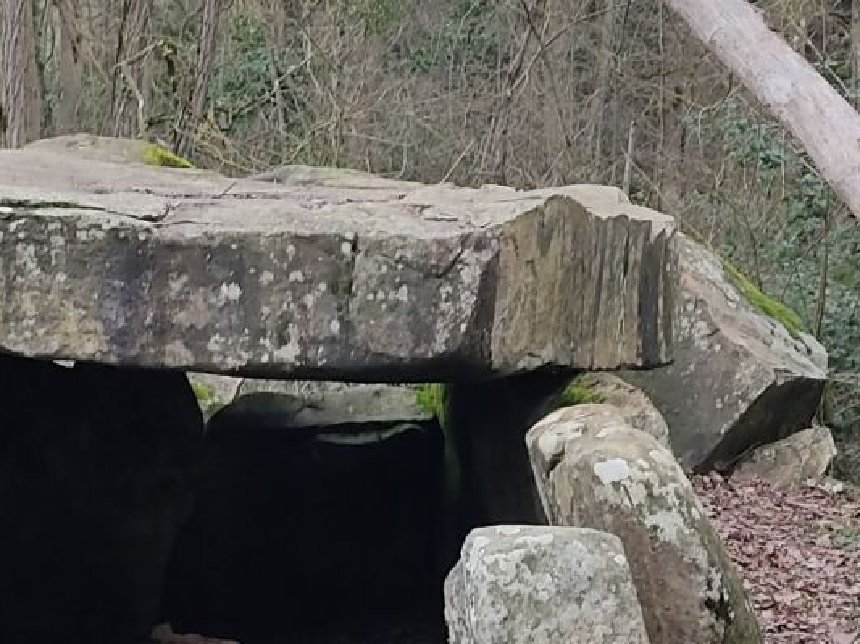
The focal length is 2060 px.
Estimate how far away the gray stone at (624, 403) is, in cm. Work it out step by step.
Edge pixels: (569, 387), (670, 431)
Physical size ≈ 32.8 cm
Apparent size = √((670 - 569)² + (431 - 387)²) = 110 px
Distance = focal length · physical size / apparent size = 2060 · 32.8 / 110 = 614.3 cm
